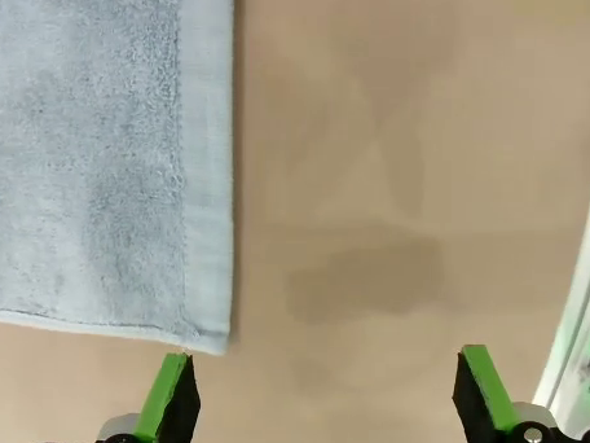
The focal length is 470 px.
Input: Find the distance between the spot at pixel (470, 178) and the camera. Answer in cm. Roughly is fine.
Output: About 16 centimeters.
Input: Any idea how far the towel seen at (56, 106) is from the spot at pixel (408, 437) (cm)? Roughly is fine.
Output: About 21 centimeters.
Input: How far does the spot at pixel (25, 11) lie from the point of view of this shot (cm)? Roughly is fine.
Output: About 14 centimeters.
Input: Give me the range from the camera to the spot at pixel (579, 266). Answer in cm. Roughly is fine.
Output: About 32 centimeters.
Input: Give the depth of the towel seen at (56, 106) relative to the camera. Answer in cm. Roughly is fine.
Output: About 16 centimeters.
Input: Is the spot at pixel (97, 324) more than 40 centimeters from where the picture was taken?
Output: No.
